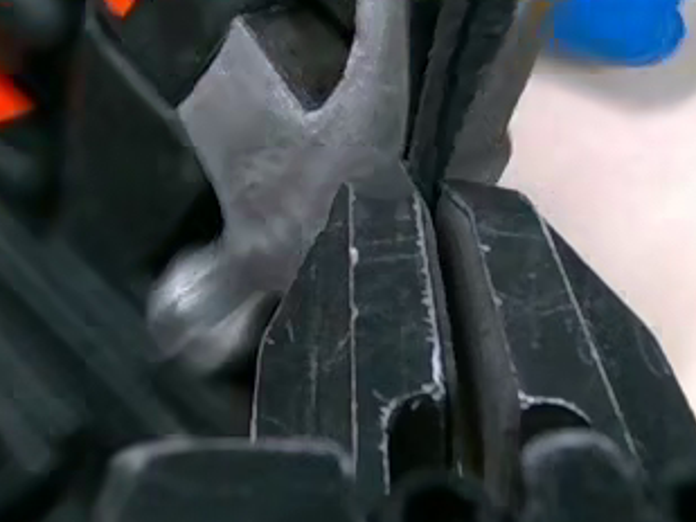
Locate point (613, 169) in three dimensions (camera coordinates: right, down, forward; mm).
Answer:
(79, -27, 261)

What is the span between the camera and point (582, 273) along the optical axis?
3.18 inches

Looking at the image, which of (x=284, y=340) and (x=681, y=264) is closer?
(x=284, y=340)

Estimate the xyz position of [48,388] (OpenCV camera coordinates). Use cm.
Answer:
(-5.9, 2.5, 17.9)

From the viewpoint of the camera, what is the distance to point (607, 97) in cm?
28.4

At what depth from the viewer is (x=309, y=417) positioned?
0.068m

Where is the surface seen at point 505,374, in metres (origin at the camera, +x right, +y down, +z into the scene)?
(0.012, 0.009, 0.069)

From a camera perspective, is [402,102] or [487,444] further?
[402,102]

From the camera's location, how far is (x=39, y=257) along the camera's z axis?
7.23 inches

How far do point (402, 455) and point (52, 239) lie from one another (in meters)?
0.133

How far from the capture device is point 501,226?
89 mm

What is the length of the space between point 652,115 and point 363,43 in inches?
7.94

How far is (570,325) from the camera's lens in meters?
0.073

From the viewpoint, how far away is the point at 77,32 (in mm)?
155

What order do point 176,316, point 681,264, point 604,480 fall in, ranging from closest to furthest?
1. point 604,480
2. point 176,316
3. point 681,264

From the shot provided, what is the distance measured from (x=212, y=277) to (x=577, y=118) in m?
0.160

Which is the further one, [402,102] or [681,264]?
[681,264]

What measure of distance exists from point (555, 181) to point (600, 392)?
0.191 metres

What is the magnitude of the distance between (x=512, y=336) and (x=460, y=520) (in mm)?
14

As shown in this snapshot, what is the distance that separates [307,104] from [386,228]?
0.114ft

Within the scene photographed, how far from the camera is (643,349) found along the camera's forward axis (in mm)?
73

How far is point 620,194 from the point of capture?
10.00 inches

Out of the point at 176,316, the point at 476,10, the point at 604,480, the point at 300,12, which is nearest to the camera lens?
the point at 604,480
